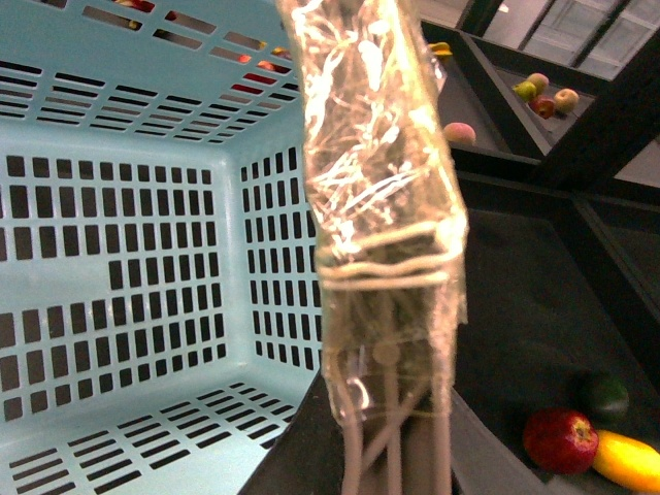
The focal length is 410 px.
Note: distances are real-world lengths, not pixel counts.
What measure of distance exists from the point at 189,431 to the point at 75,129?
0.723 ft

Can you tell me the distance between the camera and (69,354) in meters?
0.29

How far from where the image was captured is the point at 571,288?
0.84 m

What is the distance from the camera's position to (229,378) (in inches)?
13.75

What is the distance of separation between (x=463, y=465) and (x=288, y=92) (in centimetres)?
24.7

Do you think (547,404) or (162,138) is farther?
(547,404)

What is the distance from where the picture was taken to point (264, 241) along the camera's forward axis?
345 mm

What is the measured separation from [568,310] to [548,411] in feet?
1.04

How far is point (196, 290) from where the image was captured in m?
0.35

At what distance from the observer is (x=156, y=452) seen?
0.849 ft

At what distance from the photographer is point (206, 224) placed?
354mm

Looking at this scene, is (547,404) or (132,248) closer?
(132,248)

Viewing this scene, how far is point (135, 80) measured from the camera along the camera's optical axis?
0.23 metres

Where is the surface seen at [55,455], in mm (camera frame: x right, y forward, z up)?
(-174, 259, -128)

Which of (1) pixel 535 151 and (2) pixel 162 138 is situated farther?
(1) pixel 535 151

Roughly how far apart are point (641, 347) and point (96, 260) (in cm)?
88.8

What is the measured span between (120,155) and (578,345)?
2.539 feet

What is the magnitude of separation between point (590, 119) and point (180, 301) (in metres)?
0.85

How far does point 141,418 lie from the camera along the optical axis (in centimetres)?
29.7

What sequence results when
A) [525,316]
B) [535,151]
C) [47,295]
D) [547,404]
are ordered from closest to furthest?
[47,295] < [547,404] < [525,316] < [535,151]

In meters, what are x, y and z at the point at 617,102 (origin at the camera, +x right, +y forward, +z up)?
(0.543, 0.770, 0.285)

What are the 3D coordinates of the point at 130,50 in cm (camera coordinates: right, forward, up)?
(-9.7, 19.8, 9.9)

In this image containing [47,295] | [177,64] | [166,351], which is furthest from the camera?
[166,351]
